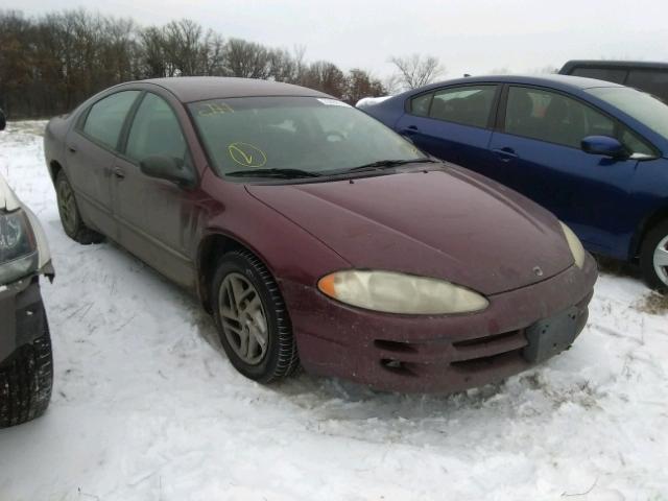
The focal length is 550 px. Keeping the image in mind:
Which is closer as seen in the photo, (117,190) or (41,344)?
(41,344)

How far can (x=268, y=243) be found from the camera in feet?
7.91

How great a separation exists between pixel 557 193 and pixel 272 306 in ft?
8.76

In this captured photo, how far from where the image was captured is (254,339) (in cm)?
261

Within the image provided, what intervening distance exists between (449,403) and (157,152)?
2187 mm

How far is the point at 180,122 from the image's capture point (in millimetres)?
3152

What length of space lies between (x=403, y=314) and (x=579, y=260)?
1.11m

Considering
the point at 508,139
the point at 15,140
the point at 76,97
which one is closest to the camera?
the point at 508,139

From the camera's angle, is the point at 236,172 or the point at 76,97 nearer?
the point at 236,172

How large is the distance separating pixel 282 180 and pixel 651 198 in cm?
254

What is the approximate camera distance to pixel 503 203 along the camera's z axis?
2.94 m

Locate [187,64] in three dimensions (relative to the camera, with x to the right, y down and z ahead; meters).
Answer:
(-15.69, -19.93, 58.59)

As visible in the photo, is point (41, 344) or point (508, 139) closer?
point (41, 344)

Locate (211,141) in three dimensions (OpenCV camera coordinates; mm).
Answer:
(-673, -599, 3006)

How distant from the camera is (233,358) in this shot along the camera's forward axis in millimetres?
2783

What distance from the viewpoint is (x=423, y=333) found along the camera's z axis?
2.12 meters

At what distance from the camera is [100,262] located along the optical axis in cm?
405

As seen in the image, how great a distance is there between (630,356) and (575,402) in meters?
0.65

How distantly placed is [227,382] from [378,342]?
90 cm

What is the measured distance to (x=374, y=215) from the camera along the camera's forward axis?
252cm

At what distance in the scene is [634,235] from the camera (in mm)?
3795

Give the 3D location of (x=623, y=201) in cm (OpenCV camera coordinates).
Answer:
(200, -34, 379)

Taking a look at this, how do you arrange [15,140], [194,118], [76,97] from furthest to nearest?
[76,97] → [15,140] → [194,118]
